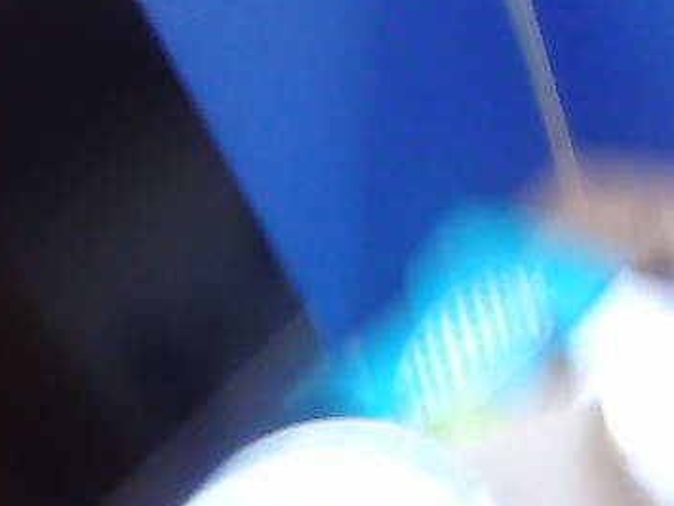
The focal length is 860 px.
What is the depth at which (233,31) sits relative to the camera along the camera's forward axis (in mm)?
515

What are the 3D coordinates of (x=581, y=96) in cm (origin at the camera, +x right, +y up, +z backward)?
(19.3, 12.4, -66.8)

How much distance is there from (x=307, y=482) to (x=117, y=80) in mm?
285

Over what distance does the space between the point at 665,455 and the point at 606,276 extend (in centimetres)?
20.0

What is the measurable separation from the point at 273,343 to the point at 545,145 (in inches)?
15.17

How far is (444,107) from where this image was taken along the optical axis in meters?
0.636

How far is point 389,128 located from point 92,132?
11.36 inches

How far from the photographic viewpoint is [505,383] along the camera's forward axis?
515mm

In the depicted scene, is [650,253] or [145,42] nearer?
[145,42]

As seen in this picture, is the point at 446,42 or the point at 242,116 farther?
the point at 446,42

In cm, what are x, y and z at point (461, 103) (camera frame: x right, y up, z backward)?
(9.4, 11.3, -64.7)

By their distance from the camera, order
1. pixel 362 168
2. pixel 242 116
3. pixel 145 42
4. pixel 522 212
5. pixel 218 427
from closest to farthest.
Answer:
pixel 145 42
pixel 218 427
pixel 242 116
pixel 362 168
pixel 522 212

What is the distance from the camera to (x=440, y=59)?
62.4 cm

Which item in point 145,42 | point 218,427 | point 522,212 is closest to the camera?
point 145,42

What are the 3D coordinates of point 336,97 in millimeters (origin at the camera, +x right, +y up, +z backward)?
(0, 102, -571)

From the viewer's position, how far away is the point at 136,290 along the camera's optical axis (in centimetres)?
37.2

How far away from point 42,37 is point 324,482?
0.915 ft

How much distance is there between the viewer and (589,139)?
68.9 centimetres

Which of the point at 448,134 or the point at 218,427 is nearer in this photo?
the point at 218,427

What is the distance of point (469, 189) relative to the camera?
0.670 meters

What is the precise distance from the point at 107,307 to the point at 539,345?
0.914 feet

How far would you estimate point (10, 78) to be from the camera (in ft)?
1.078

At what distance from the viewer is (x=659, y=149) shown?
25.44 inches
